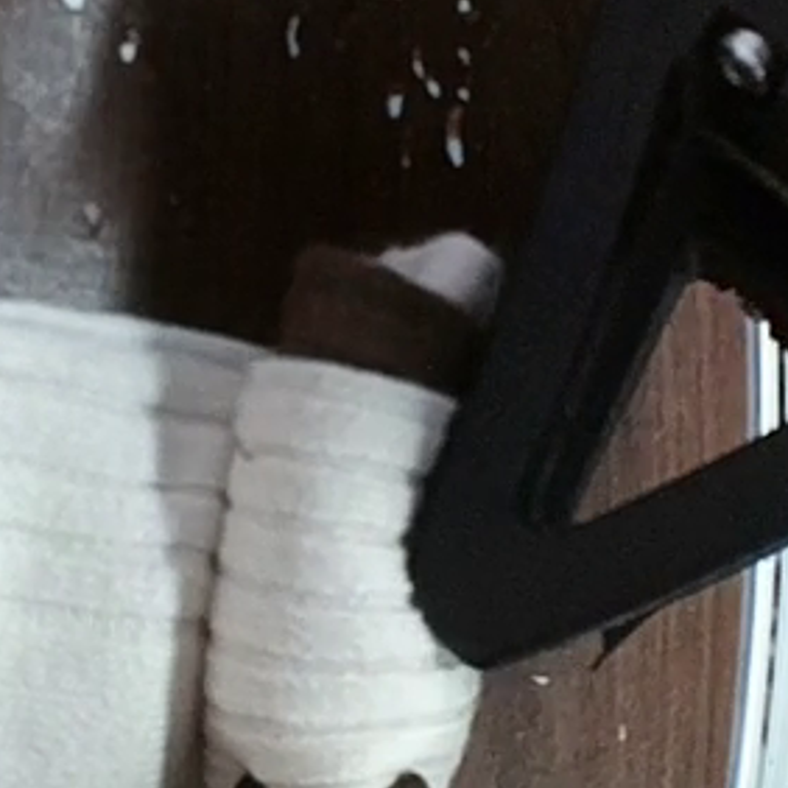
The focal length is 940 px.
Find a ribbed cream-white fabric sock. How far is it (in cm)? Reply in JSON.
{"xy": [333, 691], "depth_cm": 8.4}
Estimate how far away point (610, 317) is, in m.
0.090
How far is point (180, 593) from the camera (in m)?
0.091
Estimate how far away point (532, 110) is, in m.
0.146
